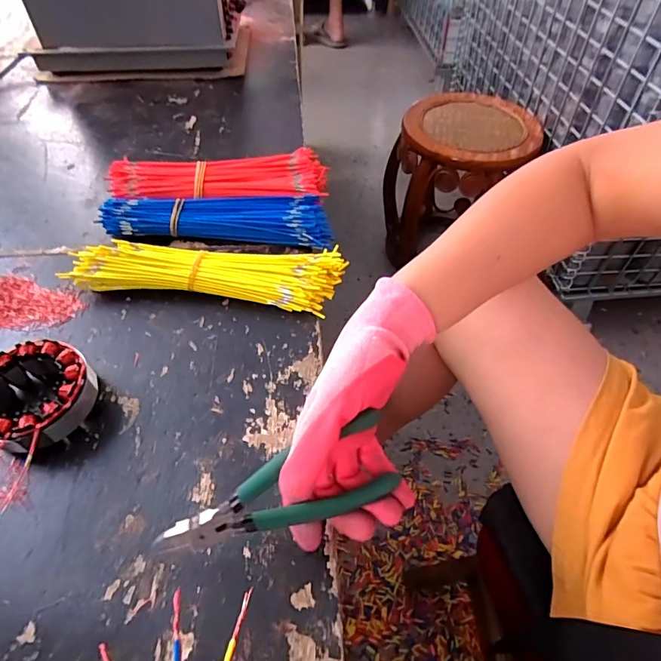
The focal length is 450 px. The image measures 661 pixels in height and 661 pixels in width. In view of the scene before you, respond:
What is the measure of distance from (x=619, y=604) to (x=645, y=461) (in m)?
0.126

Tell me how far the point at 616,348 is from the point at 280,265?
3.354ft

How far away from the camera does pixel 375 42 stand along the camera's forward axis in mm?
2339

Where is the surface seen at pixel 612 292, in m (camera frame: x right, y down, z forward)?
(0.649, -0.088, 1.040)

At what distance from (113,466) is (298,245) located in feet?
0.927

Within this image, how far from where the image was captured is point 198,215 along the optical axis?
49.7 centimetres

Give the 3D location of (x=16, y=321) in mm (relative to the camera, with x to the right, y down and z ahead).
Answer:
(-301, -8, 433)

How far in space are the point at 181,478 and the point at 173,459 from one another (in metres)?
0.018

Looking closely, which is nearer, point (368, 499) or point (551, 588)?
point (368, 499)

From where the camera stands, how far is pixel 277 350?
1.356 feet

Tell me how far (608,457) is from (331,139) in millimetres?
1724

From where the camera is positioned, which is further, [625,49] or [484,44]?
[484,44]

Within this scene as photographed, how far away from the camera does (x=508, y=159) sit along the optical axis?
38.21 inches

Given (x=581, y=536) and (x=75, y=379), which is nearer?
(x=75, y=379)

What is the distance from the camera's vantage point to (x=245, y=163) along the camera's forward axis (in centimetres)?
55.2

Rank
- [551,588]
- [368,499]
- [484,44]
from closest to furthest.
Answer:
[368,499]
[551,588]
[484,44]

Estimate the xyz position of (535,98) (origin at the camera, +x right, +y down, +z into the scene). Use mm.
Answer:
(479, -543, 1057)

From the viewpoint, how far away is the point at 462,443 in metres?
0.954

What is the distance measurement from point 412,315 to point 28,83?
2.729 ft

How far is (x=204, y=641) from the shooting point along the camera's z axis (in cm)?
27.7

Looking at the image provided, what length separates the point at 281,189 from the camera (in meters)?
0.531

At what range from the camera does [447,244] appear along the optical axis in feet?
1.031

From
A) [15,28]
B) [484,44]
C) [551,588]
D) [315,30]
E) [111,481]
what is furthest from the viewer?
[315,30]
